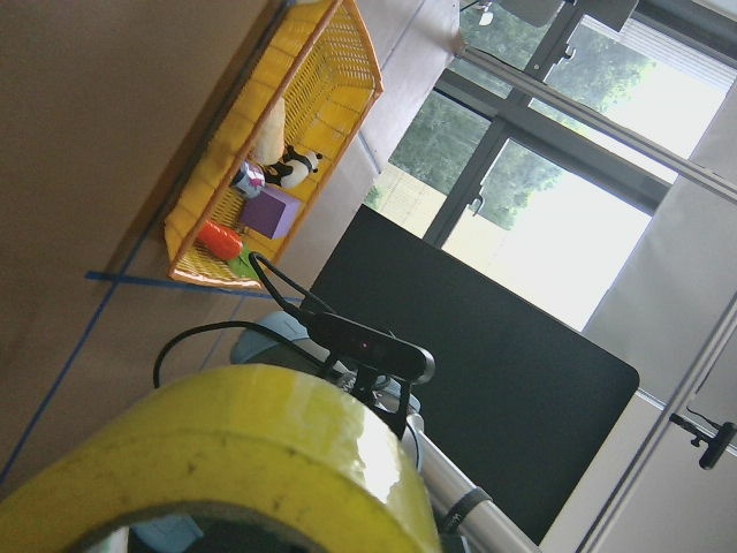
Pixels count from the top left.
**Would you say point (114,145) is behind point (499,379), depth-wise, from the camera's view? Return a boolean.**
False

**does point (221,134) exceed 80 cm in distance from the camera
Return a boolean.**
False

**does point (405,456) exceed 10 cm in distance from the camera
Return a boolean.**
True

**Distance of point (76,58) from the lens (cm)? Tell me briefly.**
Roughly 40.5 cm from the viewpoint.

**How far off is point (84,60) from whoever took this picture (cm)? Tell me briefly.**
Its depth is about 41.2 cm.

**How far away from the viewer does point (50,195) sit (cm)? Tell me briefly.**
The depth is 45.7 cm.

